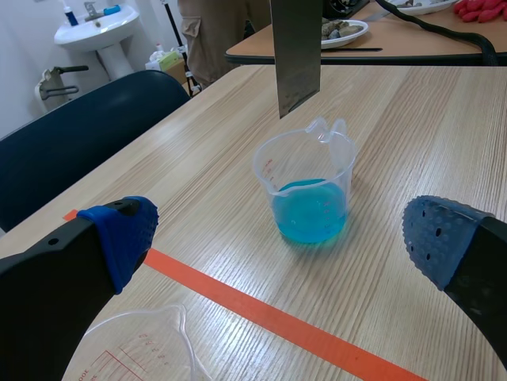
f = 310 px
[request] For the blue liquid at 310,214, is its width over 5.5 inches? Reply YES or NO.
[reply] NO.
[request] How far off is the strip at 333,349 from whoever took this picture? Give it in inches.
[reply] 9.3 inches.
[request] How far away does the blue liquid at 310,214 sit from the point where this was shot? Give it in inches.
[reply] 10.9 inches.
